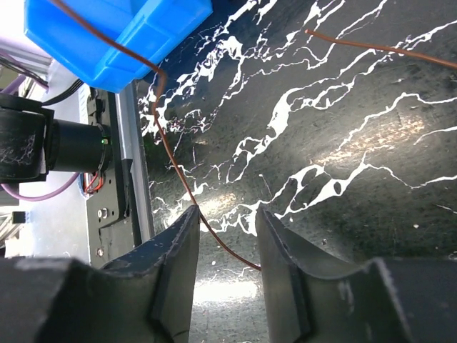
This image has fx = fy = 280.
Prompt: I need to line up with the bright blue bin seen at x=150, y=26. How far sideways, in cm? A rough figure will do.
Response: 6 centimetres left

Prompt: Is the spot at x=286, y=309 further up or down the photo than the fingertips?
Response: Down

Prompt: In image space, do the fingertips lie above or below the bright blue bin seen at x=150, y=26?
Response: Below

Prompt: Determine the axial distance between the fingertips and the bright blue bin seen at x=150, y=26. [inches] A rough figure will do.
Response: Approximately 6 inches

